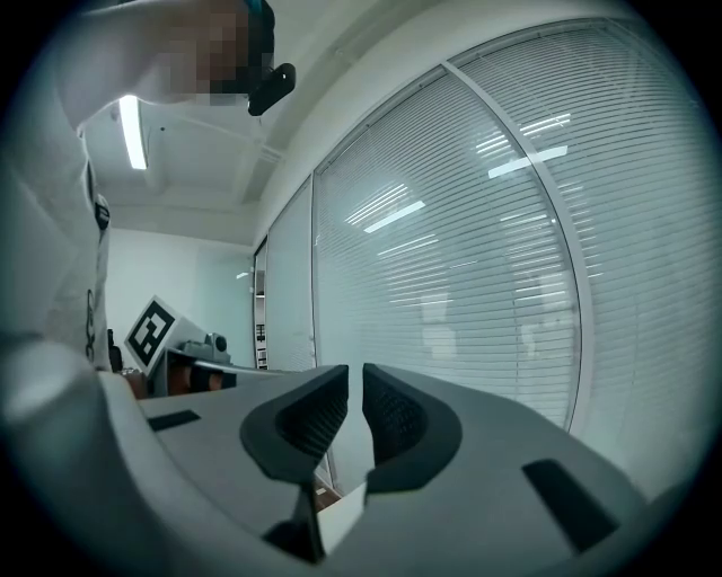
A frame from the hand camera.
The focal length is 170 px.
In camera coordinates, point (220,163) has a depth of 175.7 cm.
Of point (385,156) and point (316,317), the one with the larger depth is point (316,317).
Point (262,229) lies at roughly 214.2 cm from the camera.
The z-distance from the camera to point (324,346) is 87.7 cm.
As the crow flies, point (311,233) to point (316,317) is 52.3 cm.
